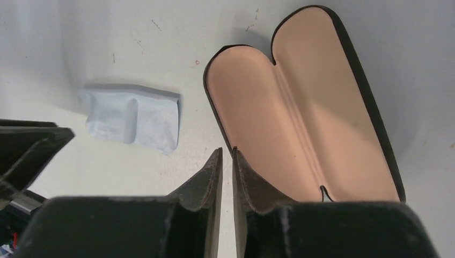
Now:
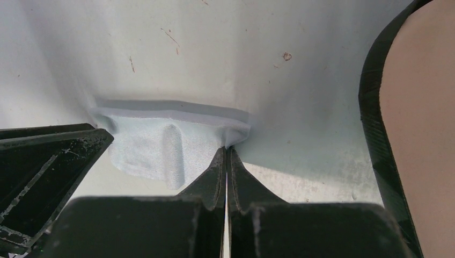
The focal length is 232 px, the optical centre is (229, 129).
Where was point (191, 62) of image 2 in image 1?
[149, 60]
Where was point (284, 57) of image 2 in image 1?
[196, 62]
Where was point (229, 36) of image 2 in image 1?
[170, 48]
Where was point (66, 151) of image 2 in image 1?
moved
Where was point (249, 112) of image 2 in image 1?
[177, 92]
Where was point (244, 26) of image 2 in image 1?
[178, 44]
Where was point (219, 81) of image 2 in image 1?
[163, 72]
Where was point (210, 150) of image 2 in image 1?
[153, 117]
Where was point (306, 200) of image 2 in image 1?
[205, 148]
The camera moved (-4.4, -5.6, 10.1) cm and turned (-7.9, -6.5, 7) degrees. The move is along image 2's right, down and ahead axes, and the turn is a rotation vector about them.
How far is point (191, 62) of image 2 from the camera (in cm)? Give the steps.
Same point in image 1: (149, 60)
Lens distortion: small
Without the rotation = (149, 60) rotated by (7.9, 6.5, -7) degrees = (165, 36)
Shift in x = 165 - 191 = -26 px
Pixels from centre = 165 - 229 = -64 px
Depth = (focal length × move right - pixels from centre × move ahead) / shift = (232 × (-4.4) - (-64) × 10.1) / (-26) = (-1020.8 - (-646.4)) / (-26) = -374.4 / (-26) = 14.4 cm
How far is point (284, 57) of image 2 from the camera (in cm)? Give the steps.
Same point in image 1: (196, 62)
Lens distortion: small
Without the rotation = (196, 62) rotated by (7.9, 6.5, -7) degrees = (211, 30)
Shift in x = 211 - 284 = -73 px
Pixels from centre = 211 - 229 = -18 px
Depth = (focal length × move right - pixels from centre × move ahead) / shift = (232 × (-4.4) - (-18) × 10.1) / (-73) = (-1020.8 - (-181.8)) / (-73) = -839 / (-73) = 11.5 cm
